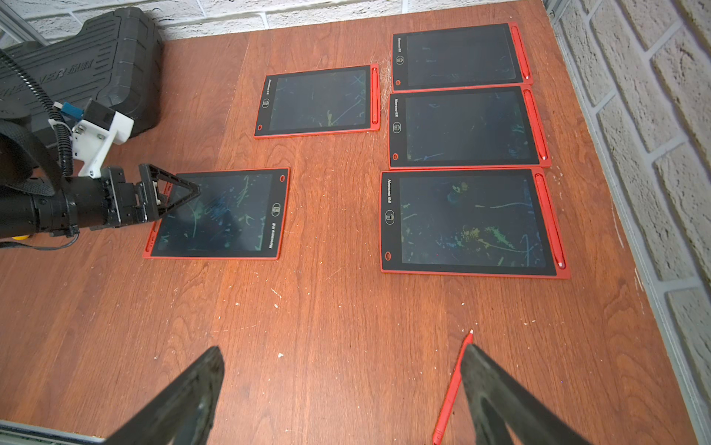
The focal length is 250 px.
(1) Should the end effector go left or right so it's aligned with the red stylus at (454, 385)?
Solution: right
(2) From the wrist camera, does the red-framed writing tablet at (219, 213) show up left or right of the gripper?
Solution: left
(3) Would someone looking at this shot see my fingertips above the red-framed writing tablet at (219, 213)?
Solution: no
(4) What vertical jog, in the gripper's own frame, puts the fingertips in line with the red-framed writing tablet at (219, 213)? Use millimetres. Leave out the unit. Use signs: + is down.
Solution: 76
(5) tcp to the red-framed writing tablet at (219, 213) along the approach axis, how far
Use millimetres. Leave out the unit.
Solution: 282
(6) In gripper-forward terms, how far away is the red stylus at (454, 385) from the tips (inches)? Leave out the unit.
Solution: 4.2
